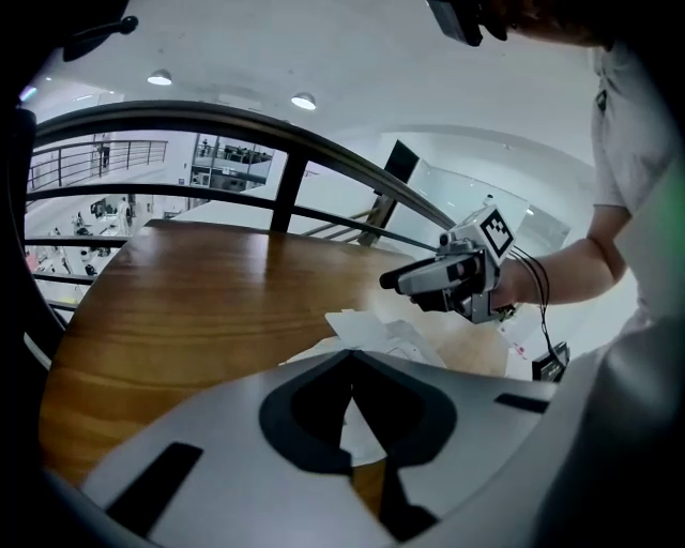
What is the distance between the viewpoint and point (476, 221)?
0.584ft

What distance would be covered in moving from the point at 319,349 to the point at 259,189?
2051mm

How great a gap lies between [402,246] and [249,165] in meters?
6.13

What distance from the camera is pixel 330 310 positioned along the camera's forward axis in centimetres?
26.0

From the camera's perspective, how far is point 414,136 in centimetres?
277.0

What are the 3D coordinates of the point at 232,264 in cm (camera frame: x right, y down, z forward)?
(-19.7, -1.6, 24.9)

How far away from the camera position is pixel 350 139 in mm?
3201

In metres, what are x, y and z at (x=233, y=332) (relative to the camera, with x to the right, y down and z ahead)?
(-0.130, 0.068, 0.160)

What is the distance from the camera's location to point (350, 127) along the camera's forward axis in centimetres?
296.1

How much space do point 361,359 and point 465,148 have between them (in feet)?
15.01

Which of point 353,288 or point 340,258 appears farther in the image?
point 340,258

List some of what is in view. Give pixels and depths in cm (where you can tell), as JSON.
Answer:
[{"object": "pack", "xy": [377, 335]}, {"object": "dark railing", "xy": [290, 135], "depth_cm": 34.3}]

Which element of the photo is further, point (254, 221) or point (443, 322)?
point (254, 221)

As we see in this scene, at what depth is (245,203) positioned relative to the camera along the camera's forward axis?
421mm

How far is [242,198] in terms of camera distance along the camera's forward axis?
40.6 centimetres

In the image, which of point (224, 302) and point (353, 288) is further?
point (353, 288)

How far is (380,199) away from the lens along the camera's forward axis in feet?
7.72

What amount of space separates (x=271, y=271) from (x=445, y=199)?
423.5 cm
